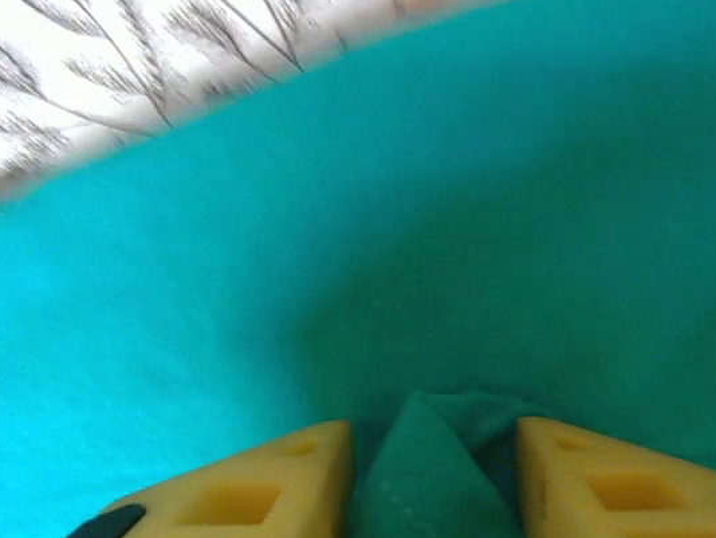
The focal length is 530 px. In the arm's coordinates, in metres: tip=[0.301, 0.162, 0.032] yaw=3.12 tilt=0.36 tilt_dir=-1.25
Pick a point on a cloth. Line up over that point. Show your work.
Cloth: pixel (569, 200)
Going straight down, the gripper lands at: (435, 443)
Offset right in the picture ≈ 0.023 m
Offset up in the picture ≈ 0.043 m
Picture right, in the arm's axes = (cos(yaw), sin(yaw)) = (cos(3.12), sin(3.12)) = (-1.000, 0.022)
Picture up, in the arm's axes = (-sin(yaw), cos(yaw)) = (-0.022, -1.000)
Move = offset right × picture right + offset up × picture up = 0.023 × (-1.000, 0.022) + 0.043 × (-0.022, -1.000) = (-0.024, -0.042) m
Goal = tip + move = (0.301, 0.162) + (-0.024, -0.042) = (0.277, 0.120) m
Length of the move = √((-0.024)² + (-0.042)²) = 0.048 m
Lined up to begin with (within 0.02 m)? 0.048 ≥ 0.02, so no
